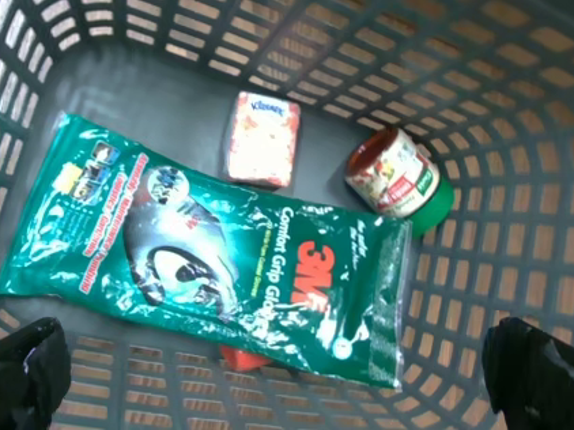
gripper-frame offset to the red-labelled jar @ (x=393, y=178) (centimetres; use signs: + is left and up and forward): [-9.3, -8.5, 26.3]
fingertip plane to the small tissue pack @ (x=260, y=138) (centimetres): 27.8
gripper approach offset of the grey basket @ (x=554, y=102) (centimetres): 22.6
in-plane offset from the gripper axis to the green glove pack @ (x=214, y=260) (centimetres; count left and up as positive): [5.1, -12.6]
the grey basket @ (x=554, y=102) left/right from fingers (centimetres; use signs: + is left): -18.7
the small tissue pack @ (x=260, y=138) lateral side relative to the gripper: left
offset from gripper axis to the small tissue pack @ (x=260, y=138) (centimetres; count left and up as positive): [1.8, -5.5]
